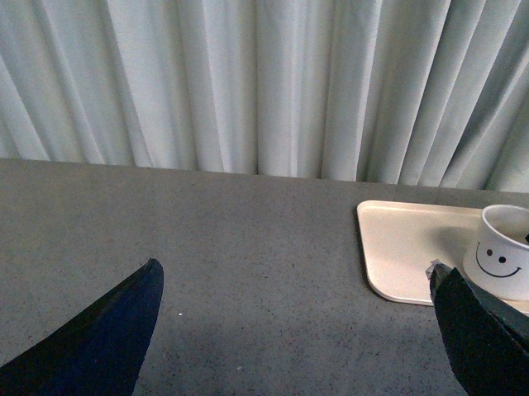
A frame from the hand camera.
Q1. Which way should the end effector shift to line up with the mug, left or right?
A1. Right

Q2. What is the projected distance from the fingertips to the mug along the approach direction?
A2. 22.0 centimetres

